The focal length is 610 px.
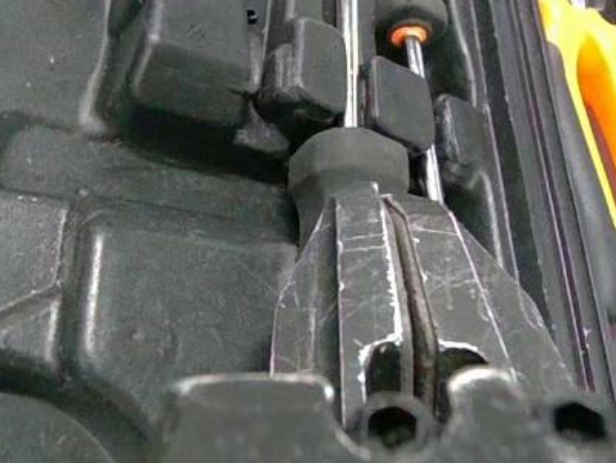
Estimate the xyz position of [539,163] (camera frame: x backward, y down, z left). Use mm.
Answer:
(-140, -16, -55)

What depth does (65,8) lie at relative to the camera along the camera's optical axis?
4.33 inches

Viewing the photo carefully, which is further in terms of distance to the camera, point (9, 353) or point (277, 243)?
point (277, 243)

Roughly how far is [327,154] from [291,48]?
0.091ft

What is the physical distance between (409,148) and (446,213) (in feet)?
0.115

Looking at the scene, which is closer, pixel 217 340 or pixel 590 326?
pixel 217 340

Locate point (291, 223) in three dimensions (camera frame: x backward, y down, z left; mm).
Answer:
(-114, -2, 3)

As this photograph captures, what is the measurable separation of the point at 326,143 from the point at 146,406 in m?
0.050

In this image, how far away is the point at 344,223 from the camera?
8.6 cm

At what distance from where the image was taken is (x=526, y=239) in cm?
12.9

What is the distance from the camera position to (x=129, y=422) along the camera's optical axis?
83mm

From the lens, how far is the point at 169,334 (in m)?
0.086

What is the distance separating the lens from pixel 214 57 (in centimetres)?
10.6

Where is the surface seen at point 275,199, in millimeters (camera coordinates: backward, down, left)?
(-123, -7, 6)

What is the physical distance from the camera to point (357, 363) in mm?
63

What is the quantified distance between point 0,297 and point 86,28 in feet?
0.177

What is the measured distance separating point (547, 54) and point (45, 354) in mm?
137

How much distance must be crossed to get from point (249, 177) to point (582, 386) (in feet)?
0.258

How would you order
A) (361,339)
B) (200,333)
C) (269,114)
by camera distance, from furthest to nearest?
(269,114) → (200,333) → (361,339)

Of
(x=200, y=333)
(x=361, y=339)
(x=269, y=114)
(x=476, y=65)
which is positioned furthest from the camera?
(x=476, y=65)

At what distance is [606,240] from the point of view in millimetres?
144

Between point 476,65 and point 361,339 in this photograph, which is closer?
point 361,339

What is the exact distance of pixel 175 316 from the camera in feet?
0.287
